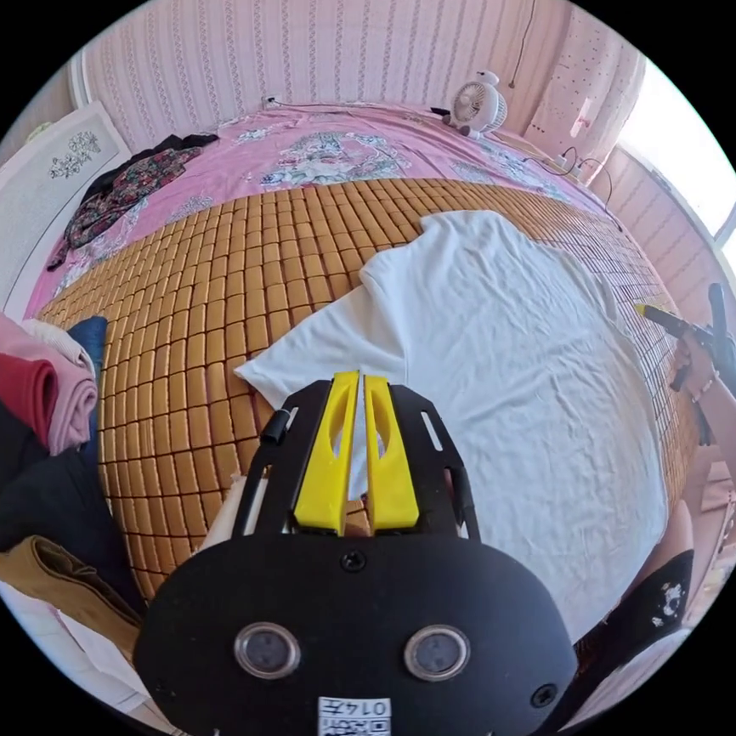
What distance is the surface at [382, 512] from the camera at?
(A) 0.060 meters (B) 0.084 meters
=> (A) 0.060 meters
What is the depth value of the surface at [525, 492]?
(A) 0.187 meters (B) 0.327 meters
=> (A) 0.187 meters
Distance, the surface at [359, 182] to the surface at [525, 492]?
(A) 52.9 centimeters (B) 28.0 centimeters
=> (A) 52.9 centimeters
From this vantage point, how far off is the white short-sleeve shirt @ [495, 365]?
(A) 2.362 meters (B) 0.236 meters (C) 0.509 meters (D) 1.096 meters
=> (B) 0.236 meters
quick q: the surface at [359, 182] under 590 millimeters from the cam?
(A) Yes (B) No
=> (A) Yes
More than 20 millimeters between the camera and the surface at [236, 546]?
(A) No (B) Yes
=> (B) Yes
